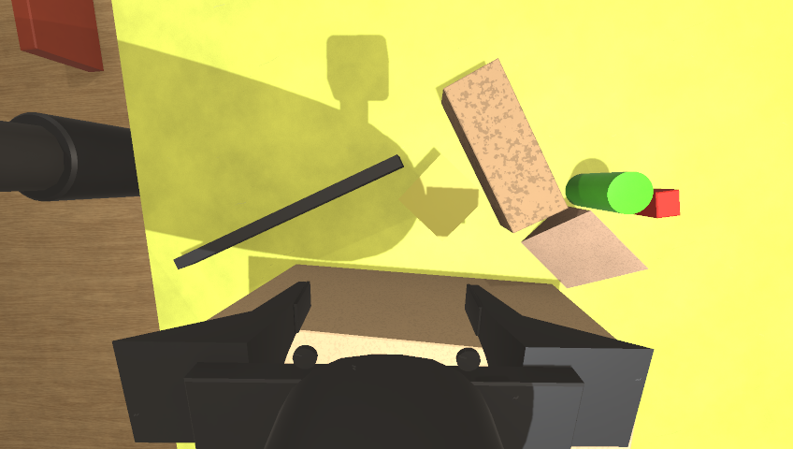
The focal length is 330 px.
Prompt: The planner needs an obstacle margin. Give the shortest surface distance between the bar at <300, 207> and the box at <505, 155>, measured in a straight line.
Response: 2.2 inches

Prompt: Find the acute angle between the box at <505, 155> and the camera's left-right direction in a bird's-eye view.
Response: 63 deg

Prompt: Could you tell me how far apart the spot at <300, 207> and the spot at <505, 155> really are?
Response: 7.3 inches

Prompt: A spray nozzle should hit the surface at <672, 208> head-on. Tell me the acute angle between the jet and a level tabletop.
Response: 90 deg

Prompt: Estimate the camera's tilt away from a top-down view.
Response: 10 deg

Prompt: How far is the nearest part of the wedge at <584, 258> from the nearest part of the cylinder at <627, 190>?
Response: 0.3 inches

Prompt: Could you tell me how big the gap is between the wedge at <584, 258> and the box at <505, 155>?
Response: 0.4 inches

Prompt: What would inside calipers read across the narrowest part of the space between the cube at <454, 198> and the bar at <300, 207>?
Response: 0.7 inches

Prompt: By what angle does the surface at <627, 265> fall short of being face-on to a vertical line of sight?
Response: 48 deg

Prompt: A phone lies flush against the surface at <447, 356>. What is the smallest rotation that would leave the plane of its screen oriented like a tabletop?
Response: 0 deg

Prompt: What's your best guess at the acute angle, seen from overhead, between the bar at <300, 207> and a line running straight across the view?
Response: 24 deg

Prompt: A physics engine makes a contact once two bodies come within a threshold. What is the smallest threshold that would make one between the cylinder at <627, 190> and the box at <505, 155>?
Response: 0.7 inches

